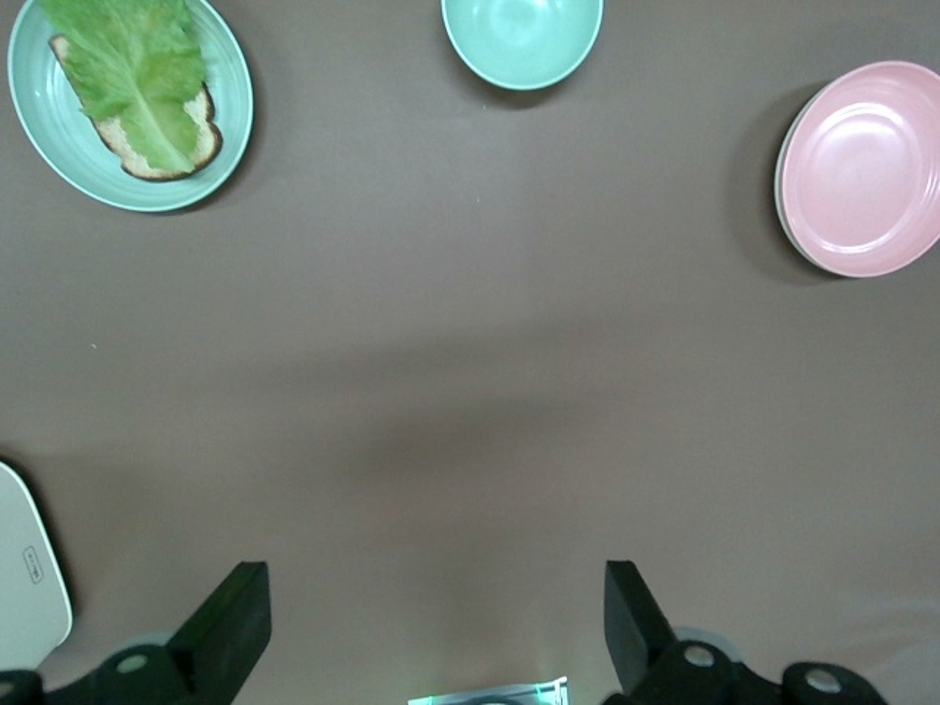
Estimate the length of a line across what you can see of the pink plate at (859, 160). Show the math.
Actual span ≈ 19.4 cm
Edges: (858, 69), (858, 276)
Span in the image = 276 − 69 = 207 px
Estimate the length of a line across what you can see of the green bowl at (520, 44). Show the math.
Actual span ≈ 11.7 cm
Edges: (453, 45), (592, 45)
Span in the image = 592 − 453 = 139 px
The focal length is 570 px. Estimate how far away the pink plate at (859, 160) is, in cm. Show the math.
Distance from the camera = focal length × actual span ÷ span in the image = 570 × 19.4 ÷ 207 = 53.4 cm
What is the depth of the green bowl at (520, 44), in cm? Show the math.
Distance from the camera = focal length × actual span ÷ span in the image = 570 × 11.7 ÷ 139 = 48.0 cm
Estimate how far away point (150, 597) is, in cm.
62.6
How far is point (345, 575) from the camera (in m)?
0.64
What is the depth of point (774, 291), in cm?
59.1
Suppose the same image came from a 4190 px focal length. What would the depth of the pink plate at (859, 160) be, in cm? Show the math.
Distance from the camera = focal length × actual span ÷ span in the image = 4190 × 19.4 ÷ 207 = 392.7 cm
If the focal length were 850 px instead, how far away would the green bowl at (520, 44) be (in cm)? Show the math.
Distance from the camera = focal length × actual span ÷ span in the image = 850 × 11.7 ÷ 139 = 71.5 cm
